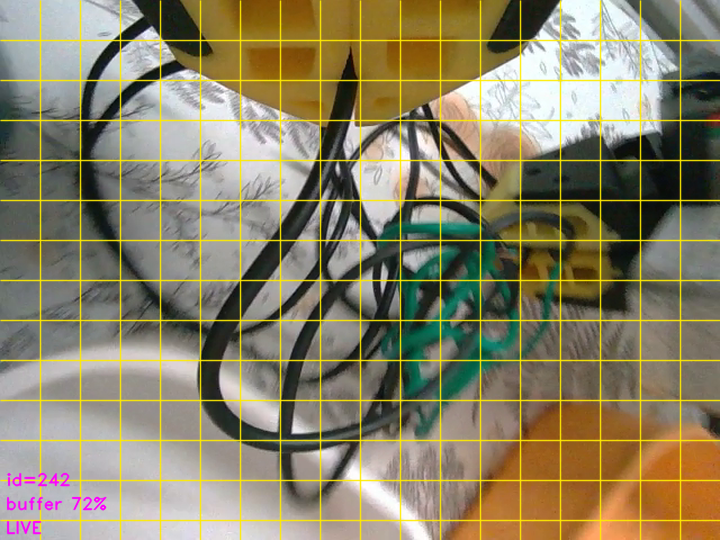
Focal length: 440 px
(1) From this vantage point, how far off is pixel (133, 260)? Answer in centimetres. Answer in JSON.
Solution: {"answer_cm": 16.2}
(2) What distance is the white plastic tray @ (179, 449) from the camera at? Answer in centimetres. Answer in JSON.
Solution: {"answer_cm": 17.3}
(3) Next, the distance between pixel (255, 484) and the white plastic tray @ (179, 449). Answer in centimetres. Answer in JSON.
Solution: {"answer_cm": 3.6}
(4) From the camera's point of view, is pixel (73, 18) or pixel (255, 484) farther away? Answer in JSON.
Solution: {"answer": "pixel (255, 484)"}
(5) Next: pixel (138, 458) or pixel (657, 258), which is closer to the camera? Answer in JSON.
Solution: {"answer": "pixel (657, 258)"}
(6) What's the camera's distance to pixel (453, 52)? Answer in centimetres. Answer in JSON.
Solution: {"answer_cm": 6.6}
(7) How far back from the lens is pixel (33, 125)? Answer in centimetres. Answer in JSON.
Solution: {"answer_cm": 14.7}
